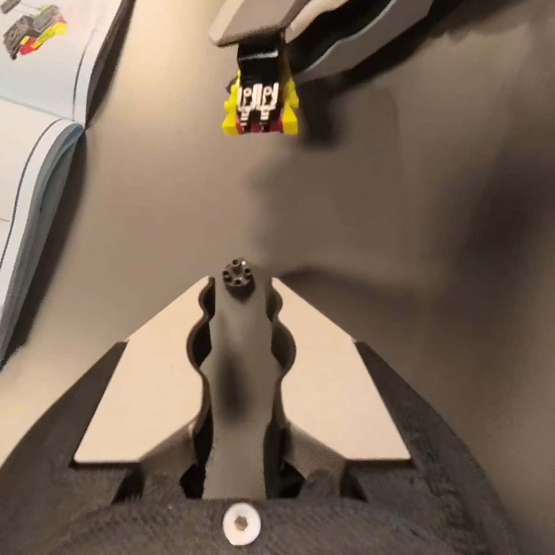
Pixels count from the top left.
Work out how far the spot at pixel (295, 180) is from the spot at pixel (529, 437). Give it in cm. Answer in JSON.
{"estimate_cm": 19.1}
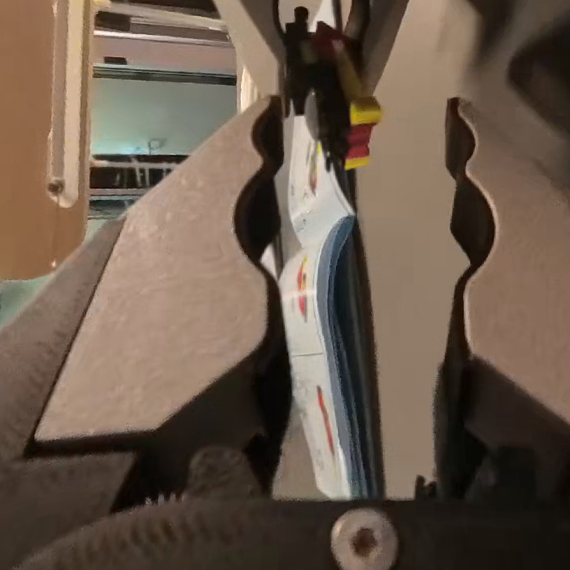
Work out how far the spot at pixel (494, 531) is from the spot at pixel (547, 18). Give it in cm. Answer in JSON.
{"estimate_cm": 11.6}
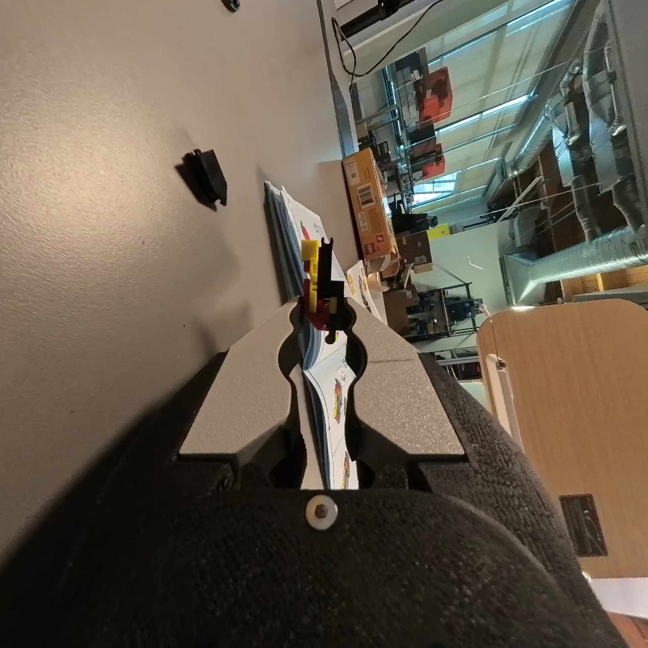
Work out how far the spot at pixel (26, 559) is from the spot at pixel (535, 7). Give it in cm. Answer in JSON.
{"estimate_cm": 507.0}
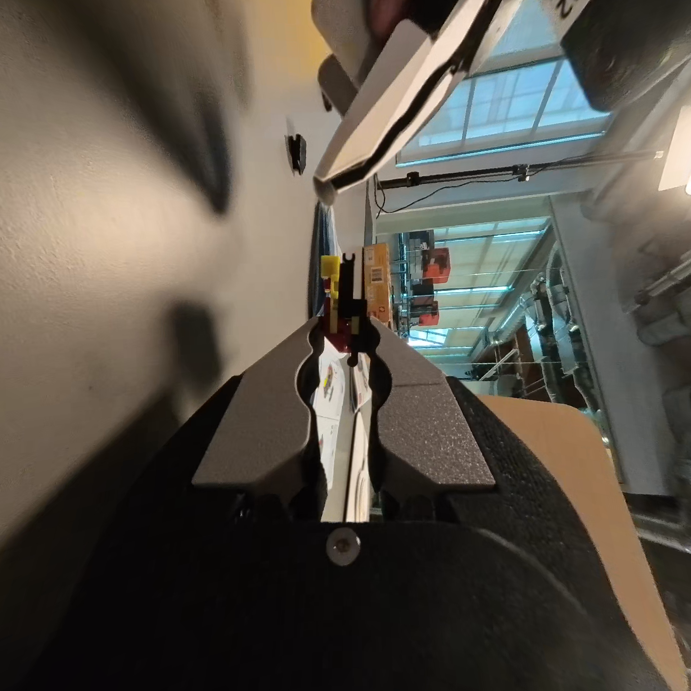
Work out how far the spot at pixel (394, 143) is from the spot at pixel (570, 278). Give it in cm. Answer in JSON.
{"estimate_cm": 352.8}
